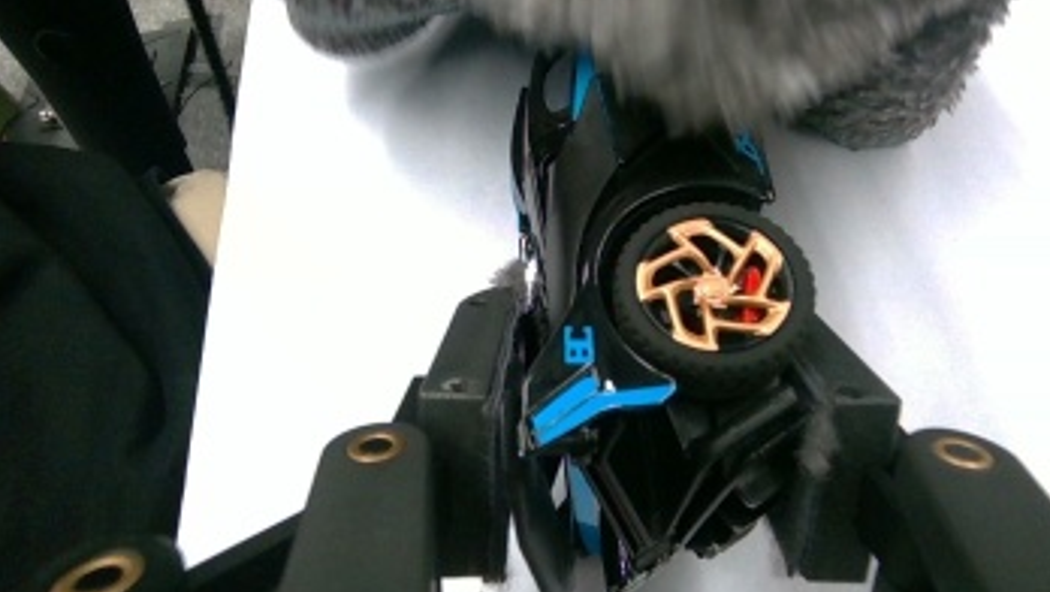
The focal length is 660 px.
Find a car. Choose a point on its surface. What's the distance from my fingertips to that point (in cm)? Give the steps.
Where the fingertips would meet: pixel (615, 328), depth ≈ 11.2 cm
Car: pixel (674, 279), depth ≈ 6.4 cm
Forward = object depth − fingertip depth = 6.4 − 11.2 = -4.8 cm
Right of the fingertips ≈ 0.2 cm
Down from the fingertips ≈ -0.8 cm
Distance = √(forward² + right² + down²) = √((-4.8)² + 0.2² + (-0.8)²) = 4.9 cm
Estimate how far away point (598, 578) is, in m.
0.12
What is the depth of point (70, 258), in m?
0.24
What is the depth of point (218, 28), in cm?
126.3
